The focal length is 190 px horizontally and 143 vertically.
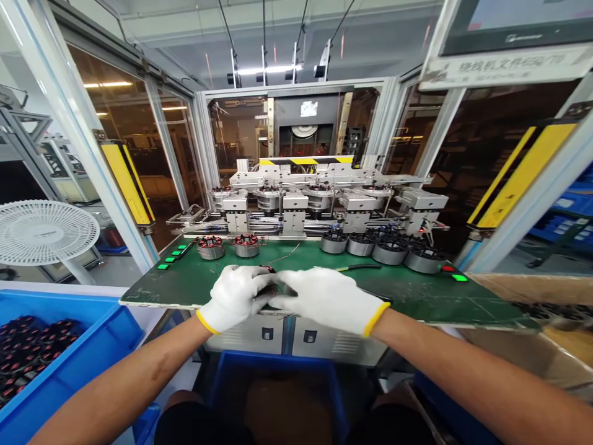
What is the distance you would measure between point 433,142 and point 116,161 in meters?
0.97

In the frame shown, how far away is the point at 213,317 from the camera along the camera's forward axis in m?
0.28

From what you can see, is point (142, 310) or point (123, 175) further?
point (142, 310)

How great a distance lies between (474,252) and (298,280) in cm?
52.7

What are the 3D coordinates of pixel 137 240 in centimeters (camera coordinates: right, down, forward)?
(-45.4, 7.0, 47.1)

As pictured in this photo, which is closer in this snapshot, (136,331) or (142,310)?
(136,331)

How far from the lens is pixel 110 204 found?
1.307 feet

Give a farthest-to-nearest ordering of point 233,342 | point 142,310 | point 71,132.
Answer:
point 233,342 > point 142,310 > point 71,132

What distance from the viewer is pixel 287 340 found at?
0.80 metres

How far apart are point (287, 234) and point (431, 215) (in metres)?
0.35

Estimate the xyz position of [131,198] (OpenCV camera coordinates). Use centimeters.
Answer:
(-40.0, -7.7, 39.8)

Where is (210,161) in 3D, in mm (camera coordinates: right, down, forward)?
(-505, -471, 1052)

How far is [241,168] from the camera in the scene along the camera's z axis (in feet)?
2.24

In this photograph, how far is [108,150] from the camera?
0.33m

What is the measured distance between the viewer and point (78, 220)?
0.52 meters

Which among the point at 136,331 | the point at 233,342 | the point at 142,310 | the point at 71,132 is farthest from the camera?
the point at 233,342

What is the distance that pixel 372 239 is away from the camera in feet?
1.78

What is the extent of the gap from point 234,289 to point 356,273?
29.2 cm

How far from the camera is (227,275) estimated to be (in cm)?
31.8

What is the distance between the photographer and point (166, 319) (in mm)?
509

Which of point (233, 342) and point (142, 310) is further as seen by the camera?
point (233, 342)

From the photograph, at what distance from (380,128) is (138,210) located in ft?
3.80

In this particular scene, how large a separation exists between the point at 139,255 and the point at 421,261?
72.7cm
